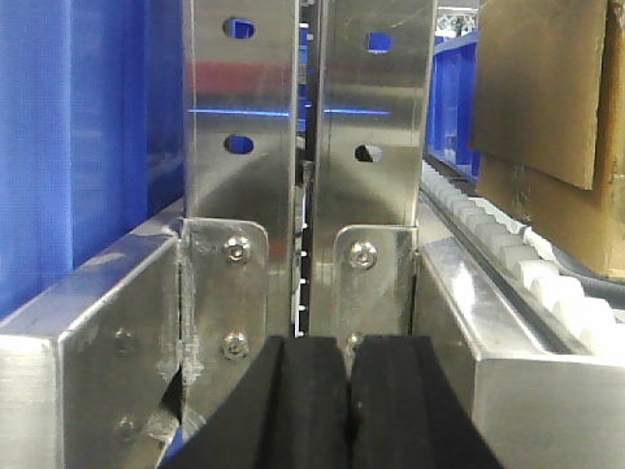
distance from camera to point [199, 263]?
Around 29.2 cm.
Please report the distance between the lens and the perforated uprights at [339, 78].
Maybe 26.8 cm.
Taking depth into account, what's the distance between the perforated uprights at [339, 78] and the blue bin at [42, 107]?
Approximately 11.5 cm.
I want to know how far the blue bin at [42, 107] is from the camera.
Roughly 22.5 cm from the viewpoint.
